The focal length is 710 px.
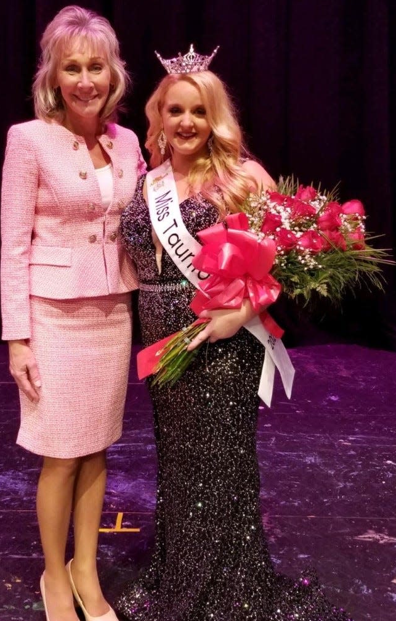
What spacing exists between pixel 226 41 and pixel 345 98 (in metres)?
0.80

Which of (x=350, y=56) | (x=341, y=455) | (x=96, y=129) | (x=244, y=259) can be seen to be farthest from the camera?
(x=350, y=56)

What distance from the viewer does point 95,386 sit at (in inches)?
69.1

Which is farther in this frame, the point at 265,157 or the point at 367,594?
the point at 265,157

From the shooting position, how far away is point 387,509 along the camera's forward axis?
7.83ft

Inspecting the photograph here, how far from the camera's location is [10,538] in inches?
85.9

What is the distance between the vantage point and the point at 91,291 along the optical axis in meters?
1.69

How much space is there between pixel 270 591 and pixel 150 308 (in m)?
0.76

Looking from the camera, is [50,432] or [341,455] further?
[341,455]

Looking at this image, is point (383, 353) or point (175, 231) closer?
point (175, 231)

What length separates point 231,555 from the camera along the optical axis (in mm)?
1717

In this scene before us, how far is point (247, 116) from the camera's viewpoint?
4070mm

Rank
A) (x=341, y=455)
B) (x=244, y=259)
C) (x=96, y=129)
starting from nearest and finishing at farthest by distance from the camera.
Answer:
(x=244, y=259), (x=96, y=129), (x=341, y=455)

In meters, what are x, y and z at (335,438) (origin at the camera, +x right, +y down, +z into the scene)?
(0.56, 0.52, 2.92)

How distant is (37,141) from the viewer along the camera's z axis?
165 cm

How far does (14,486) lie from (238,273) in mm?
1404

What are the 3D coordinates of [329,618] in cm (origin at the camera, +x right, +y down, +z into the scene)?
(32, 76, 177)

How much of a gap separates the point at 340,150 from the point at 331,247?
282cm

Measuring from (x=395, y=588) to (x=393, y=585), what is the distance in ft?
0.05

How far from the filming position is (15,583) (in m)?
1.98

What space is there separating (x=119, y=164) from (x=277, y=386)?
2025 mm

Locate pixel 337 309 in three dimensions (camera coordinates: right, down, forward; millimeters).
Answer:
(848, -8, 4307)

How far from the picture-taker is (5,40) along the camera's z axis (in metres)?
3.93
